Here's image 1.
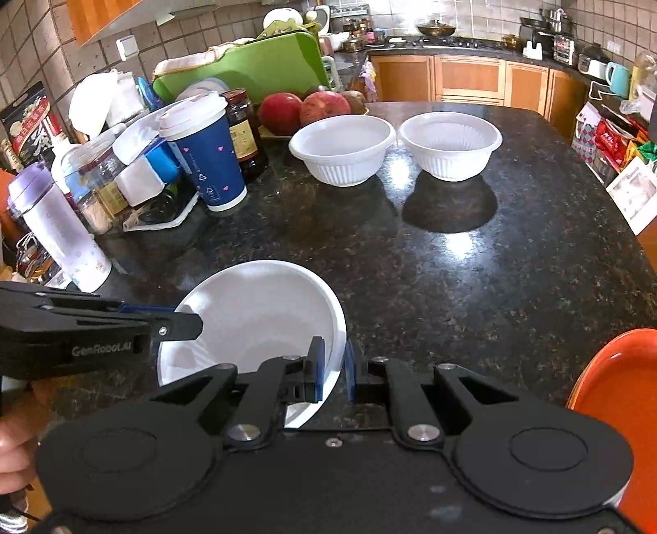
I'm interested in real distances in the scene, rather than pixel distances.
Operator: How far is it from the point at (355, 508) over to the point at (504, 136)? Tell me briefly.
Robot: 54.1 cm or so.
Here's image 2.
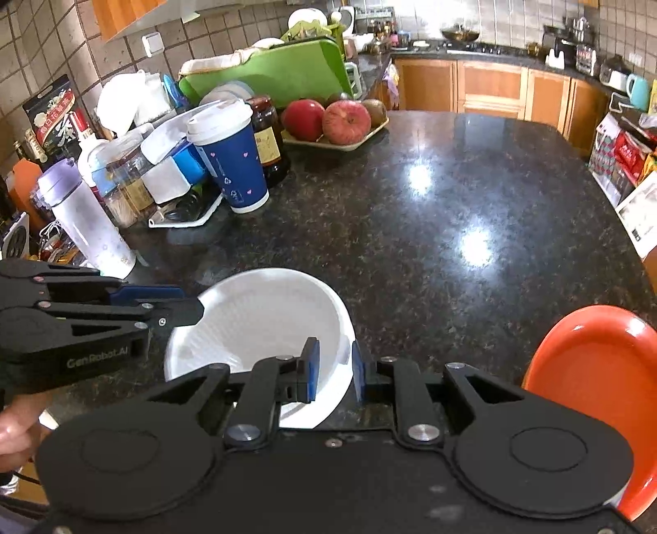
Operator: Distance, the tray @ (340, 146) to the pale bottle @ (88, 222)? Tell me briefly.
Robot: About 40.7 cm apart.
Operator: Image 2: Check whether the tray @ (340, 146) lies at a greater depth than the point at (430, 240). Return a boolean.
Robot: true
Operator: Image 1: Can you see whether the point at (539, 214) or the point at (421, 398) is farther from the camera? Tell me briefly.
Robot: Looks like the point at (539, 214).
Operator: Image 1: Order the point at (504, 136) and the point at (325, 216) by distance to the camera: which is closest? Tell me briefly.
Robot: the point at (325, 216)
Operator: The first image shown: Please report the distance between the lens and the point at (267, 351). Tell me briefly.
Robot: 19.9 cm or so.
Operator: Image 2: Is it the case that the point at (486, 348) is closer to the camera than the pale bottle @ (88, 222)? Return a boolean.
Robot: true
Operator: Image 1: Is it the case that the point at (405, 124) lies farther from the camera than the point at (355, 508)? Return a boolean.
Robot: true
